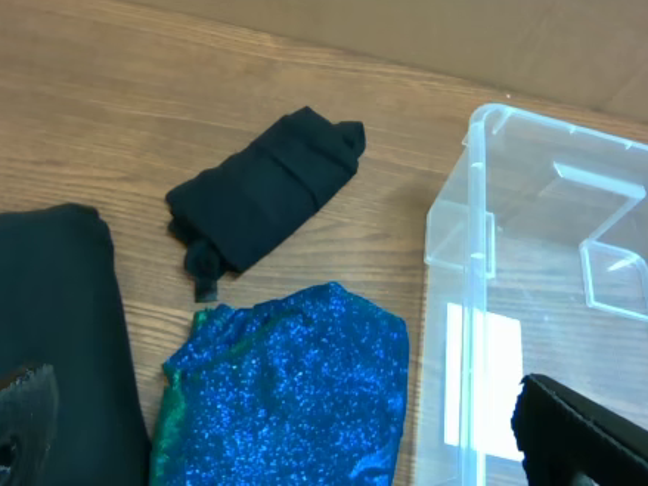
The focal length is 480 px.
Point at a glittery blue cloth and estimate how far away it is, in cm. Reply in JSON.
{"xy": [284, 404], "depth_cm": 32.2}
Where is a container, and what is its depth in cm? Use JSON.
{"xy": [592, 226], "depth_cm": 46.8}
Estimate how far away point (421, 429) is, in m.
0.388
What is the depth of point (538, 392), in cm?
8.7
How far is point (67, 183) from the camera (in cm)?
45.7
